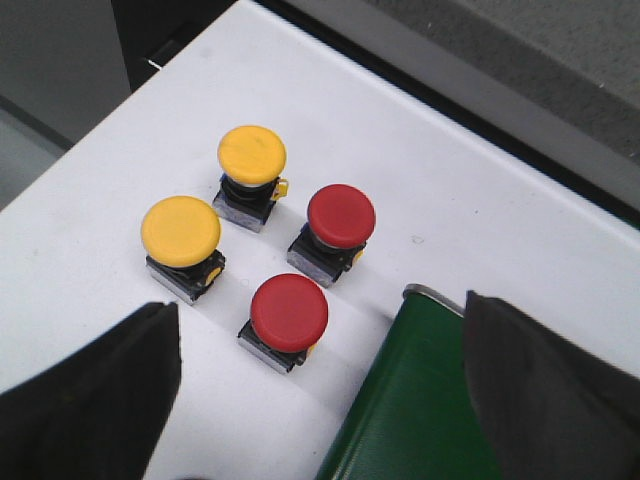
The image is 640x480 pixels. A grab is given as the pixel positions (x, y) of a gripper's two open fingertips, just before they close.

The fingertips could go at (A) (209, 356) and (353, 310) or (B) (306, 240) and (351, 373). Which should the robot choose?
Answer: A

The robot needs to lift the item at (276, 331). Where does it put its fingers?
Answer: [[232, 298], [333, 352]]

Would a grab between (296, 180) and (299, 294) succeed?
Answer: No

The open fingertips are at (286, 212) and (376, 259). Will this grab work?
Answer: Yes

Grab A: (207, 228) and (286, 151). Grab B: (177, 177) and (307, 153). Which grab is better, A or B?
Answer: B

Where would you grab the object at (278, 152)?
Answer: [[199, 172], [298, 185]]

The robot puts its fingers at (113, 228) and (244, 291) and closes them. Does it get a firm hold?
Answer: Yes

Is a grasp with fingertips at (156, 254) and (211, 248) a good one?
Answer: No

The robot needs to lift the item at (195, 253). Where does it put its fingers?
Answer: [[124, 260], [239, 242]]

